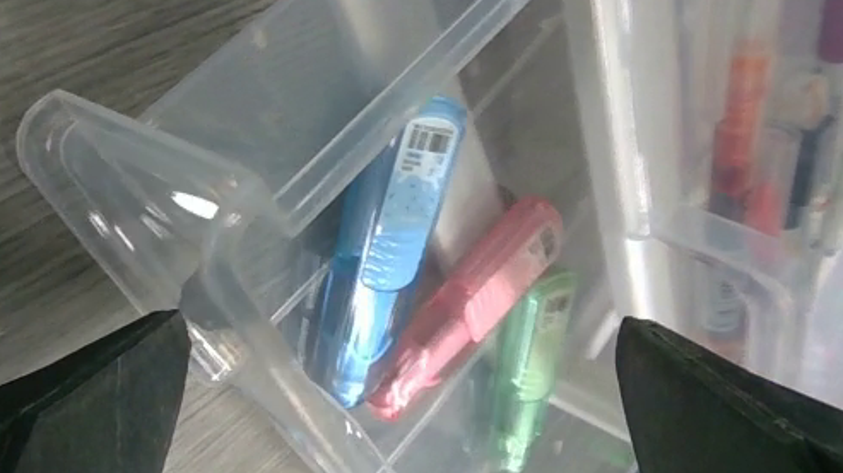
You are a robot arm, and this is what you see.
- how far left or right do the fingers have to go to be in line with the pink pen at x=459, y=318
Give it in centimetres. Number only. Use signs: + is left.
= -1.7
- how far left or right do the fingers have to go to be in line with the blue pen at x=394, y=195
Give it in centimetres. Number only. Use signs: + is left.
= 0.1
- I need the approach-axis distance from the fingertips to the pink pen at x=459, y=318. Give it in centimetres. Number only.
= 3.9
- Distance the end effector must still advance to draw even with the blue pen at x=394, y=195, in centimetres? Number only.
= 4.0
